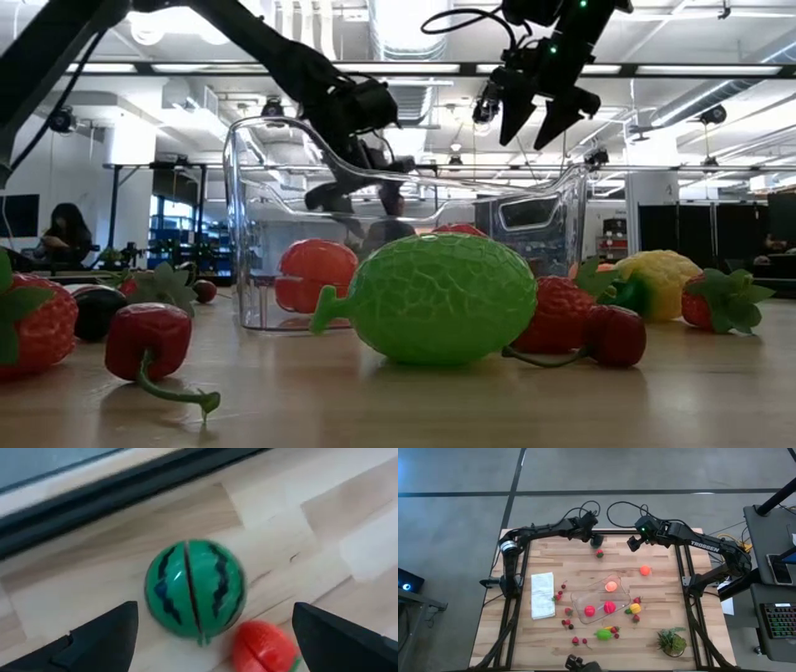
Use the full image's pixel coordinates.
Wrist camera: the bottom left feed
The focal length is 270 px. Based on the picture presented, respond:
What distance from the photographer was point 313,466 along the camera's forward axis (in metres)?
0.241

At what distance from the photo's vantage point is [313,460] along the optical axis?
242mm

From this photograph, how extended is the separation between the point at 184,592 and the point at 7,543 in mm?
118

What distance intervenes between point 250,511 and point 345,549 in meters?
0.092

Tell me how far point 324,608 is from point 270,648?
80 millimetres

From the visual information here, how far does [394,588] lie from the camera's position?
0.785ft

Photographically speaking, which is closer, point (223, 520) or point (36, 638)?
point (36, 638)

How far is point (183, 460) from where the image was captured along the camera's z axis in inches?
7.71

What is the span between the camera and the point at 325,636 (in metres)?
0.085

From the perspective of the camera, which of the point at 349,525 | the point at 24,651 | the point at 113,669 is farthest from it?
the point at 349,525

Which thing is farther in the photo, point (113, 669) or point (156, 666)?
point (156, 666)

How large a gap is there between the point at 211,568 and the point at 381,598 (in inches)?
7.10

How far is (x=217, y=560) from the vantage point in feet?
0.480

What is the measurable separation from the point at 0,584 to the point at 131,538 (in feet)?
0.293

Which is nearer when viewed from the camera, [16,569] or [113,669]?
[113,669]

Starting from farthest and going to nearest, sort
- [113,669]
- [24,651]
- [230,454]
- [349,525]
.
[349,525] → [230,454] → [24,651] → [113,669]

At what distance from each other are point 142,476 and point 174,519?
3.9cm

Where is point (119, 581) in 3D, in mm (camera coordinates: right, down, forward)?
(-57, 15, 187)

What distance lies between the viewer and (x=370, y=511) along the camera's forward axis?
0.247m

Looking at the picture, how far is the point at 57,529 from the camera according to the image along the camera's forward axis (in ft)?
0.563

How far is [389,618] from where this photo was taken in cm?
23.3

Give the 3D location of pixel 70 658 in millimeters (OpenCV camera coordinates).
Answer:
(-29, 23, 60)

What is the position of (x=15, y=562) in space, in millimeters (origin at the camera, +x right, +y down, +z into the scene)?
(-123, 2, 174)
